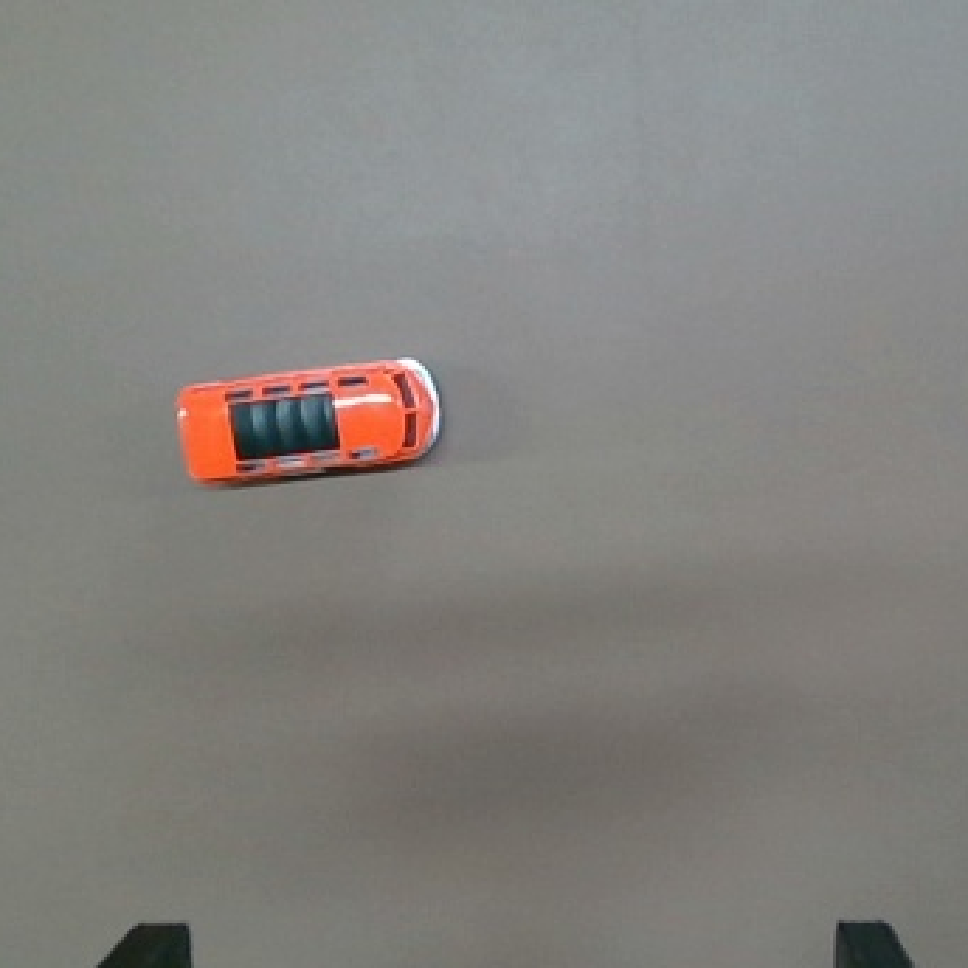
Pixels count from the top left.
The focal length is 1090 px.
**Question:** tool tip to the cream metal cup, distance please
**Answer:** I can't answer that: there isn't a cream metal cup in the photo.

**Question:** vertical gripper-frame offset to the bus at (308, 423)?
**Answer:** 8 centimetres up.

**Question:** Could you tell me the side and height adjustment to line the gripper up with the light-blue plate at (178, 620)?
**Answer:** I can't see the light-blue plate here.

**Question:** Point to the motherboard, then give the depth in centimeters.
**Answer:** I can't tell, because I don't see any motherboard.

